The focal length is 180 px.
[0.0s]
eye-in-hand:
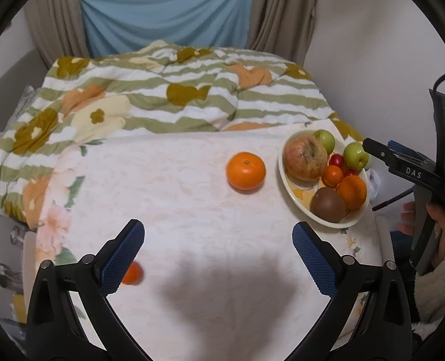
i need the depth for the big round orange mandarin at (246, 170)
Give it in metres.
0.245

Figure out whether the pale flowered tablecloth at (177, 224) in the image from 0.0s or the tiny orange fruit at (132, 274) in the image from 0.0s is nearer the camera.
tiny orange fruit

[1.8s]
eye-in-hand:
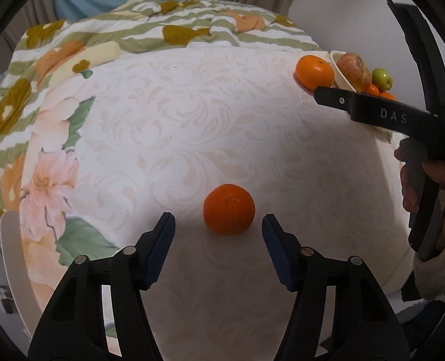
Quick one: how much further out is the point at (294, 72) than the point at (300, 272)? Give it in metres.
0.152

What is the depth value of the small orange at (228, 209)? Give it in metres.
0.112

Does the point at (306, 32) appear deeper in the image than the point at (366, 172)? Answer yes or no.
Yes

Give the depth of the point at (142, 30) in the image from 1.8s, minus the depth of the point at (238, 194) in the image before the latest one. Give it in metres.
0.156

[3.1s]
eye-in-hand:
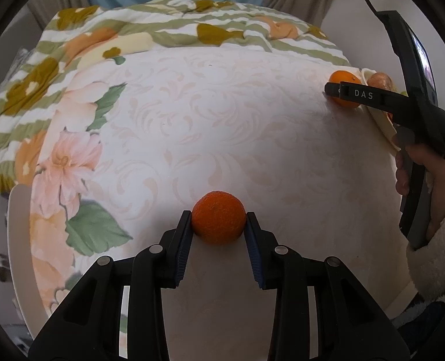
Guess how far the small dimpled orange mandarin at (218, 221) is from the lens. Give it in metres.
0.101

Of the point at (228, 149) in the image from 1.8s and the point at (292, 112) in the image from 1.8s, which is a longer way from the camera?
point at (292, 112) in the image from 1.8s

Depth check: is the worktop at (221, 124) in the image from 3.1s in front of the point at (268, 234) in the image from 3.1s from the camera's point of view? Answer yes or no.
No

